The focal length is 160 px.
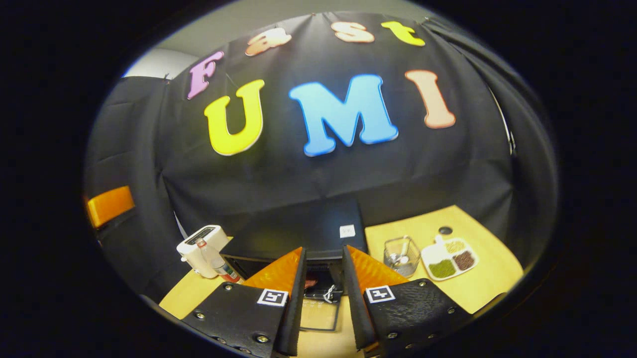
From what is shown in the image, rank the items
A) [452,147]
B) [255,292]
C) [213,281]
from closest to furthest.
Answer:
[255,292], [213,281], [452,147]

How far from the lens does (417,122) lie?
1.529ft

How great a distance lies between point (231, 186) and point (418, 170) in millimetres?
737

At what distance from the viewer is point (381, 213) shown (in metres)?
0.561

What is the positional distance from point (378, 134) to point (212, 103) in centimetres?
69.4

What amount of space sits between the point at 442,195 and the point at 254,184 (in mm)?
762

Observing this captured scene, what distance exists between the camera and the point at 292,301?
0.063 metres

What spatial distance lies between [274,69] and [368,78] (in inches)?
14.21

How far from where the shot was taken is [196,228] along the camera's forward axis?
0.592m

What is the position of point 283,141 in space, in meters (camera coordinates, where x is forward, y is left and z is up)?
(0.536, 0.125, 0.163)

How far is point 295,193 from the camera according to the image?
1.904ft

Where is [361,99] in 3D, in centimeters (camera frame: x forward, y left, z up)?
(47.4, -14.6, 33.0)

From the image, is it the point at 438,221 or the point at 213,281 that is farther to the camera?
the point at 438,221

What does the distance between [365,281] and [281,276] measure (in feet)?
0.187

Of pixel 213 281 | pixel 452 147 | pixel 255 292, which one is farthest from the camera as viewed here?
pixel 452 147

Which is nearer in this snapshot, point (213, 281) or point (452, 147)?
point (213, 281)

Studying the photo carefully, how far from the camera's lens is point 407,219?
21.80 inches

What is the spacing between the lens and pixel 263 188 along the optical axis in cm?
58.4

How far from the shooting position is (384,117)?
0.481 metres

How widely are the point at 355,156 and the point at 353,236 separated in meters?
0.330

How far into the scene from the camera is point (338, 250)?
254 mm

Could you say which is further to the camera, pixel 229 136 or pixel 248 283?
pixel 229 136

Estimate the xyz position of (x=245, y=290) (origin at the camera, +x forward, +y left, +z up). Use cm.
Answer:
(6.3, 4.2, -7.0)
